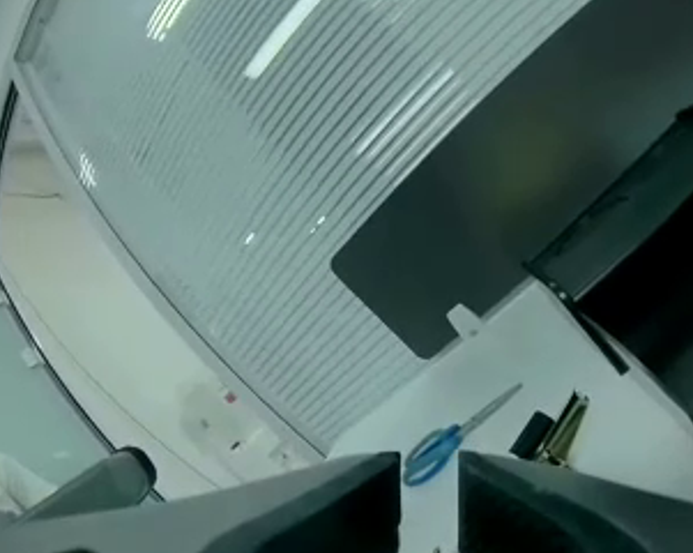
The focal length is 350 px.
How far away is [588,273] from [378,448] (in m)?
0.40

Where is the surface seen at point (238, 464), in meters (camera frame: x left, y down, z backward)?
(0.603, 0.974, -1.723)

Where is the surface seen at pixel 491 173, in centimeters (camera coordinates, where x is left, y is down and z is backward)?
(-20.1, -14.8, -45.2)

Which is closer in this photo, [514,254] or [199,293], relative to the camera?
[514,254]

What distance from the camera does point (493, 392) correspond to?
1.076 ft

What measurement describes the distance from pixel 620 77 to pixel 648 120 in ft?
0.24

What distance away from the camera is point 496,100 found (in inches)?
16.67

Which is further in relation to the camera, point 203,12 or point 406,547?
point 203,12

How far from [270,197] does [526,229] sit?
44.4 centimetres

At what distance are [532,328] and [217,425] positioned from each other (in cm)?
182.1

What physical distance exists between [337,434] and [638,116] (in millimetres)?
805

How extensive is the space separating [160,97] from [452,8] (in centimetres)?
61.0

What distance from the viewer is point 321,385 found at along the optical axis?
0.70m

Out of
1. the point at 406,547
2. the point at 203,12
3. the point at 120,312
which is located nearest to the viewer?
the point at 406,547

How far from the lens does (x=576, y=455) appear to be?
17.2cm

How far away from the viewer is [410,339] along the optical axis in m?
0.56

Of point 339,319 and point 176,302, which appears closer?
point 339,319

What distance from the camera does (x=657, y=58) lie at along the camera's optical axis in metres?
0.31

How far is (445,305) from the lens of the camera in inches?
20.76

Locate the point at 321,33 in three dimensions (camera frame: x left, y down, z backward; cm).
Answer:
(5.9, -41.0, -53.4)

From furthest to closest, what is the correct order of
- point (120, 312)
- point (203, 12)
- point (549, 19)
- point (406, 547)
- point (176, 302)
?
1. point (120, 312)
2. point (176, 302)
3. point (203, 12)
4. point (549, 19)
5. point (406, 547)

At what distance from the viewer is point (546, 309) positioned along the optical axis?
36.8cm

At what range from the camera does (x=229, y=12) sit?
590mm
